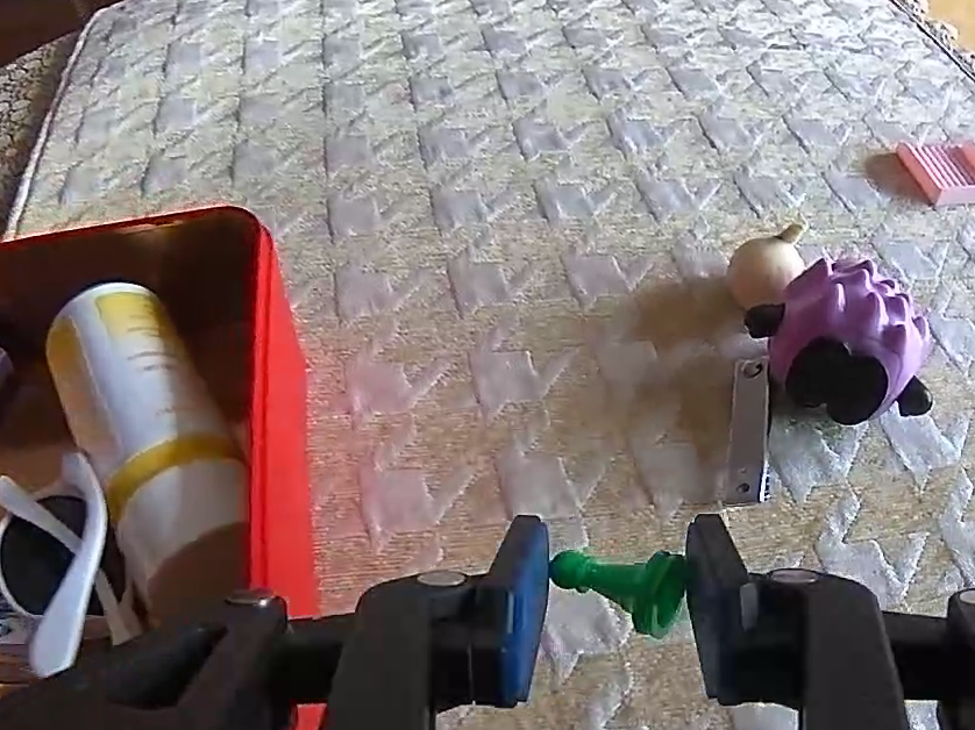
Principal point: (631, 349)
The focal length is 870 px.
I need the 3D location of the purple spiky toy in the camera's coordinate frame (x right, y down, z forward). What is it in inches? 2.8, 0.1, 10.4
